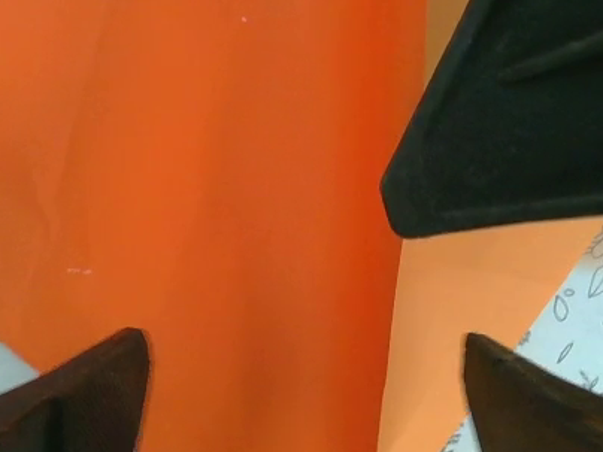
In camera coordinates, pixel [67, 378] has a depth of 108 mm.
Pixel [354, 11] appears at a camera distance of 227 mm.
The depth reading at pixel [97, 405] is 113 mm.
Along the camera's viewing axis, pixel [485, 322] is 203 mm out.
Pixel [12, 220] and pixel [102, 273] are 41 mm apart.
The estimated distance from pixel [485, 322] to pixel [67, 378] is 144 mm.
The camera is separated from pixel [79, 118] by 226 mm.
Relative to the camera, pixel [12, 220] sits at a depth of 220 mm.
